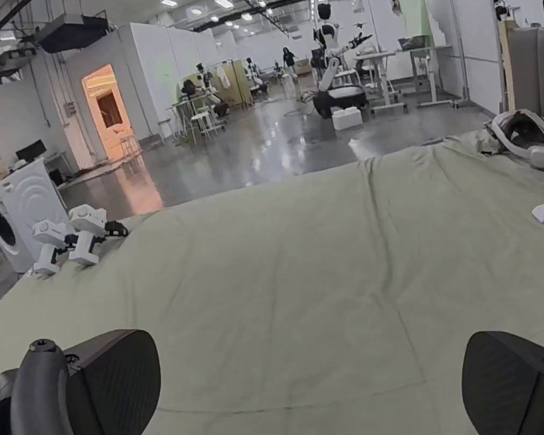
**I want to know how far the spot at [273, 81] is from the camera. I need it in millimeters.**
6463 millimeters

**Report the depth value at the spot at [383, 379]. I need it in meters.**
0.328 meters

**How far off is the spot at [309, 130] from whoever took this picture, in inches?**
148.6 inches

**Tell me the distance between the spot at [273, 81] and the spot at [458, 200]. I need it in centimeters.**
660.8 centimeters

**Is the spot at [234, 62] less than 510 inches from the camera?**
Yes

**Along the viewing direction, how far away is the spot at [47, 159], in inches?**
243.1 inches

